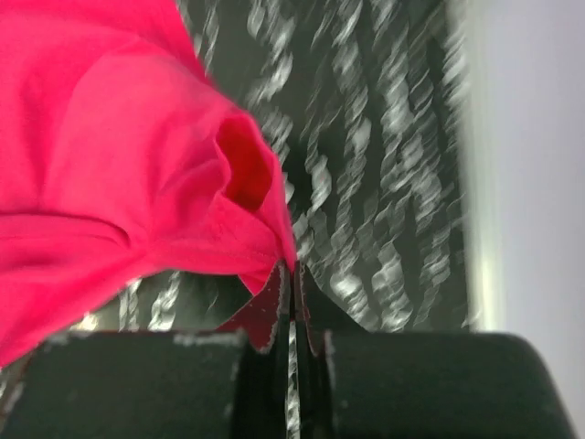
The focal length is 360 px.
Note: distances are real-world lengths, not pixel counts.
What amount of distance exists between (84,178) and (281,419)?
31.0cm

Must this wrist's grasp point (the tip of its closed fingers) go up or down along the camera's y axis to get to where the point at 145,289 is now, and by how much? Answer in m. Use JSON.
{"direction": "down", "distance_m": 0.054}

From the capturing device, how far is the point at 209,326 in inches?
16.07

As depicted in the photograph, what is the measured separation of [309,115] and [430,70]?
189 mm

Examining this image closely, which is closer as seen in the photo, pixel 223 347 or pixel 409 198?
pixel 223 347

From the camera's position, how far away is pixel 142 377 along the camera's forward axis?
0.032 metres

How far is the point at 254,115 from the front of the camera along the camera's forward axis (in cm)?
43.6

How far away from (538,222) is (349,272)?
0.246m

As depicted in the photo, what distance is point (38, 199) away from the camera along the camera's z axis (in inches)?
12.47

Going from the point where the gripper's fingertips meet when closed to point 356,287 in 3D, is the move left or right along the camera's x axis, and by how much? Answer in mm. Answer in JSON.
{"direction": "right", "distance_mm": 76}

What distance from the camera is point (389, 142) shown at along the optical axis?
468 millimetres

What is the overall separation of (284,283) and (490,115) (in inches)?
19.87

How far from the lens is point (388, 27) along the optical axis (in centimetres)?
48.1

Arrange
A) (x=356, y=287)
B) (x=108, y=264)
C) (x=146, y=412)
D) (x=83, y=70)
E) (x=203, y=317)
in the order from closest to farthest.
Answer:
(x=146, y=412) < (x=108, y=264) < (x=83, y=70) < (x=203, y=317) < (x=356, y=287)

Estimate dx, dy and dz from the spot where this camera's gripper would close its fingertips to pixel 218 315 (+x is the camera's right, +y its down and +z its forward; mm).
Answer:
(-87, 86, 262)

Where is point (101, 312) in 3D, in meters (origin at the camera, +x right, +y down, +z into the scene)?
(-0.213, 0.097, 0.388)

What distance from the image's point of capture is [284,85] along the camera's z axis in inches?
17.57

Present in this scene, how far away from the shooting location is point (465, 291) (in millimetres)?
474

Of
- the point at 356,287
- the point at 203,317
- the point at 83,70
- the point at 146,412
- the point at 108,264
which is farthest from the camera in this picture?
the point at 356,287

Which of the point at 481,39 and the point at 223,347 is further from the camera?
the point at 481,39

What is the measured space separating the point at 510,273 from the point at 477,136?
0.633 ft

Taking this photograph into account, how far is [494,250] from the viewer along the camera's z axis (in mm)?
487

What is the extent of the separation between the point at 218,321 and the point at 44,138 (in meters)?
0.253

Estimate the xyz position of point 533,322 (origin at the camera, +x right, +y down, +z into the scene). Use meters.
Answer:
(0.305, 0.127, 0.455)

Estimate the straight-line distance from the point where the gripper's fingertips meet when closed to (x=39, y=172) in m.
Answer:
0.296

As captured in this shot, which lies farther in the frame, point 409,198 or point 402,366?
point 409,198

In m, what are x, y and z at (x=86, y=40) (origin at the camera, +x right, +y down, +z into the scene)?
(-0.201, -0.175, 0.338)
